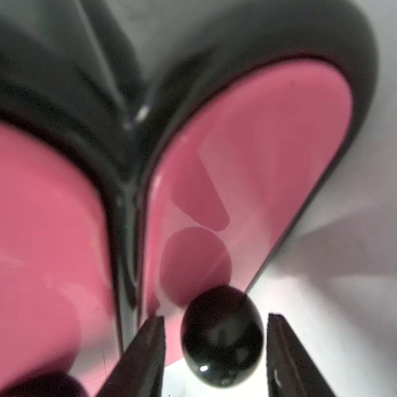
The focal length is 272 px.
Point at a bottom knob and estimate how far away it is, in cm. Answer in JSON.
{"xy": [221, 345], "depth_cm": 8.7}
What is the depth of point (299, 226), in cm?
10.1
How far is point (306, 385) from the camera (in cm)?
6.4
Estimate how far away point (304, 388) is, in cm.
6.3
